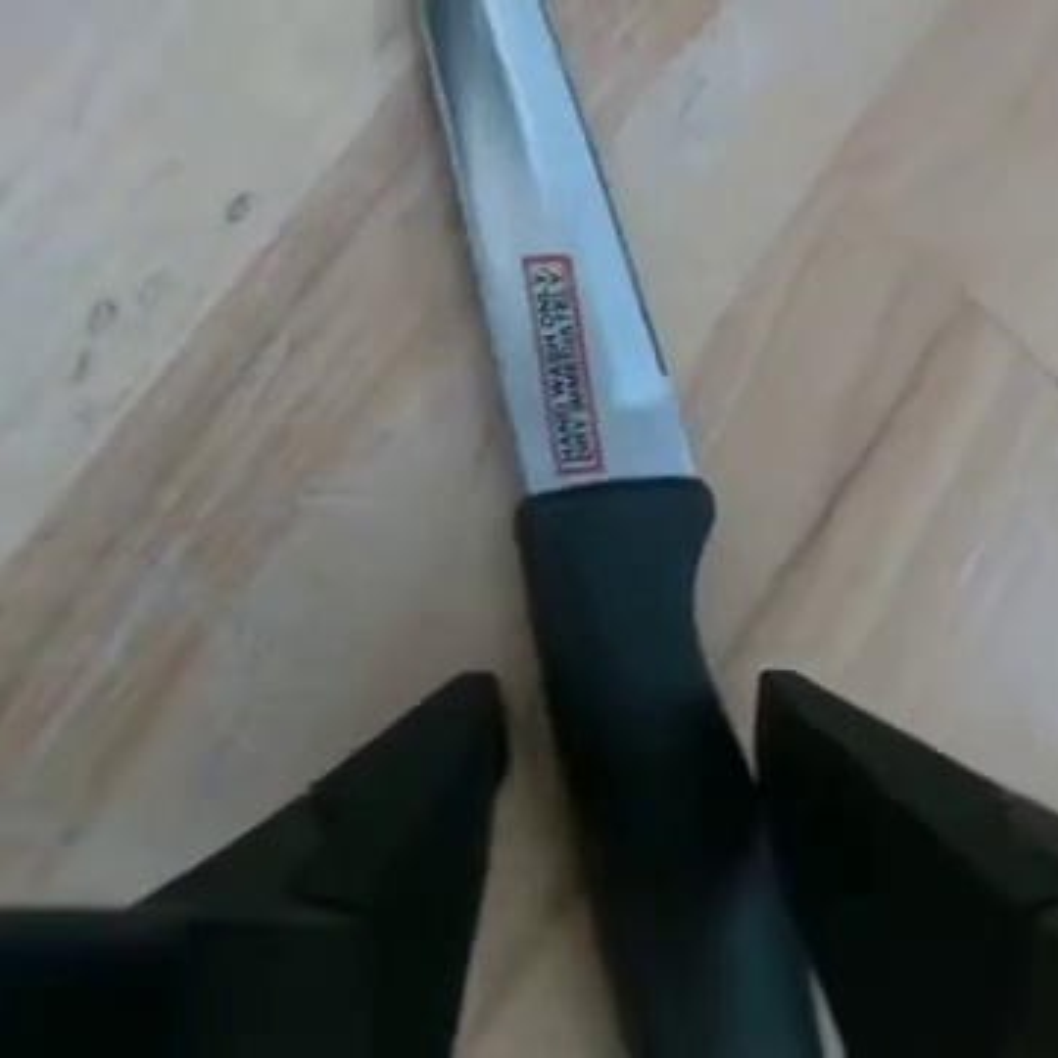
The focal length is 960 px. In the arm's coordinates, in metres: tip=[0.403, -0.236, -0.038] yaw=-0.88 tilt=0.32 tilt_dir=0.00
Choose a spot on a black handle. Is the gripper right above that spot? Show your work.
Black handle: at (630, 636)
Going straight down, the gripper lands at: (609, 705)
Offset right in the picture ≈ -0.001 m
Offset up in the picture ≈ 0.010 m
Picture right, in the arm's axes = (cos(yaw), sin(yaw)) = (cos(-0.88), sin(-0.88)) = (0.637, -0.771)
Picture up, in the arm's axes = (-sin(yaw), cos(yaw)) = (0.771, 0.637)
Move = offset right · picture right + offset up · picture up = -0.001 · (0.637, -0.771) + 0.010 · (0.771, 0.637) = (0.007, 0.007) m
New position = tip + move = (0.403, -0.236) + (0.007, 0.007) = (0.410, -0.229) m
Distance to move = √(0.007² + 0.007²) = 0.010 m
Lined up (within 0.02 m)? 0.010 < 0.02, so yes
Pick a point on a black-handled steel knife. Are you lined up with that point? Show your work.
Black-handled steel knife: at (592, 442)
Going straight down, the gripper lands at: (609, 705)
Offset right in the picture ≈ -0.004 m
Offset up in the picture ≈ 0.030 m
Picture right, in the arm's axes = (cos(yaw), sin(yaw)) = (cos(-0.88), sin(-0.88)) = (0.637, -0.771)
Picture up, in the arm's axes = (-sin(yaw), cos(yaw)) = (0.771, 0.637)
Move = offset right · picture right + offset up · picture up = -0.004 · (0.637, -0.771) + 0.030 · (0.771, 0.637) = (0.021, 0.022) m
New position = tip + move = (0.403, -0.236) + (0.021, 0.022) = (0.424, -0.214) m
Distance to move = √(0.021² + 0.022²) = 0.030 m
Lined up (within 0.02 m)? 0.030 ≥ 0.02, so no
